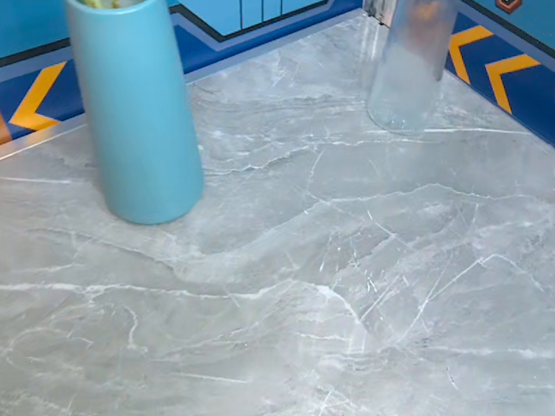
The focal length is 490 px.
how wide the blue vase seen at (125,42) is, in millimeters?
Roughly 83 millimeters.
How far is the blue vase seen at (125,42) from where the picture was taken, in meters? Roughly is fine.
Roughly 0.37 meters.
